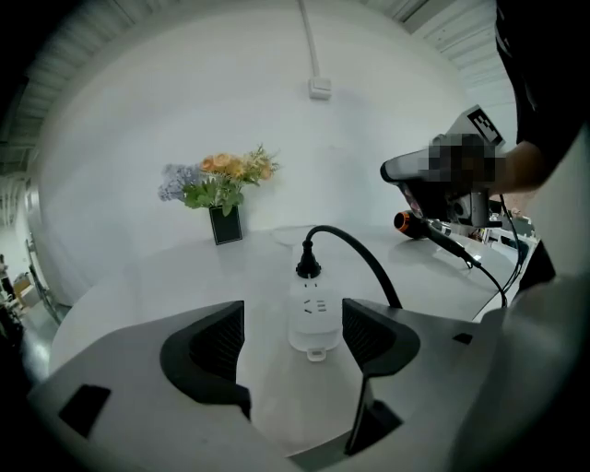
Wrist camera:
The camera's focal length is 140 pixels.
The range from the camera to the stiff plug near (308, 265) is 19.6 cm.
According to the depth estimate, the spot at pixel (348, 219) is 61.3 cm from the camera.
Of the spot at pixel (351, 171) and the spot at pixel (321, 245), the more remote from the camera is the spot at pixel (351, 171).
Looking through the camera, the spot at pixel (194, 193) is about 30.6 cm away.
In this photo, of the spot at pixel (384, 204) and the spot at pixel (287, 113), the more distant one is the spot at pixel (384, 204).
